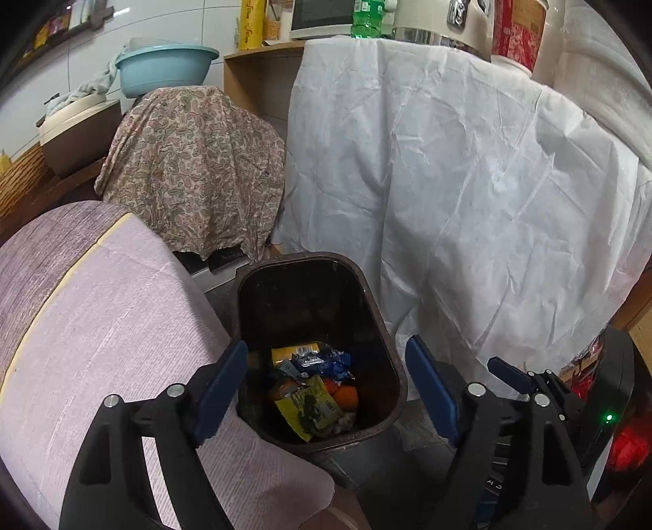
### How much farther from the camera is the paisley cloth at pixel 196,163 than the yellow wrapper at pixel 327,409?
My estimate is 13.8 centimeters.

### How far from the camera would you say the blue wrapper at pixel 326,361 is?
48.4 centimeters from the camera.

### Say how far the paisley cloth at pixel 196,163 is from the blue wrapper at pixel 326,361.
About 59.7 centimeters, straight-line.

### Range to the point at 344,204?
I'd say 48.3 centimeters.

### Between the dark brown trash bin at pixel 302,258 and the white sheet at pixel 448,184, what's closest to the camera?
The white sheet, I think.

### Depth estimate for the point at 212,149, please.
It's 57.8 centimeters away.

